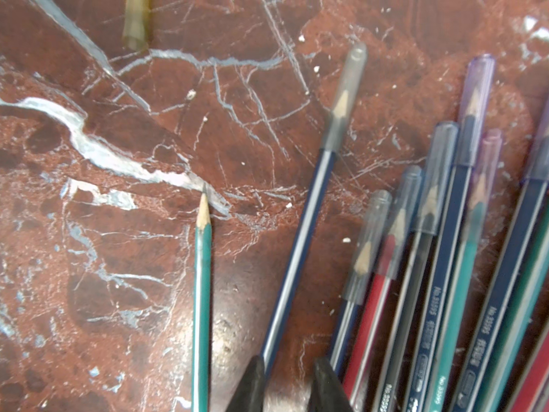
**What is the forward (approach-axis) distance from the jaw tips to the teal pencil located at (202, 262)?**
About 32mm.

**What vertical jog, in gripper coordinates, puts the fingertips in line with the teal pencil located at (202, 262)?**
23mm up.

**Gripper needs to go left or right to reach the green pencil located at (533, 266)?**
Right.

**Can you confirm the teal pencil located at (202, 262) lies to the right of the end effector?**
No.

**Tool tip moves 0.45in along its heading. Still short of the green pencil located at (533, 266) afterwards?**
Yes.

